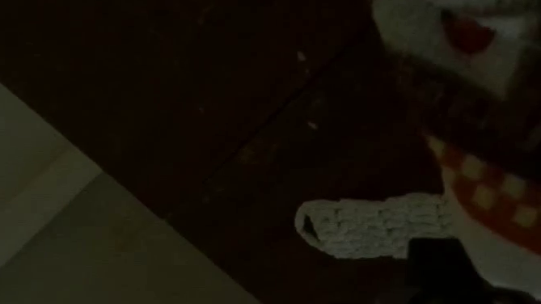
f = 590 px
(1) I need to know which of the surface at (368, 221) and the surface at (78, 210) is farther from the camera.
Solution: the surface at (78, 210)
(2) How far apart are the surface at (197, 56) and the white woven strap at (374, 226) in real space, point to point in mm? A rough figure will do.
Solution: approximately 127 millimetres
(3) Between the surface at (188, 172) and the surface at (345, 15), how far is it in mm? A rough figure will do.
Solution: approximately 184 millimetres
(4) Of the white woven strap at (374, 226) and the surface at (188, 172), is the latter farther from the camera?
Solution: yep
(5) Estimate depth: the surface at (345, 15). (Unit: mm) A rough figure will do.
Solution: approximately 242 millimetres
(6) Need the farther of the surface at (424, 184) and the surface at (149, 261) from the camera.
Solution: the surface at (149, 261)
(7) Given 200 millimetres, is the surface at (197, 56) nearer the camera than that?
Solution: nope
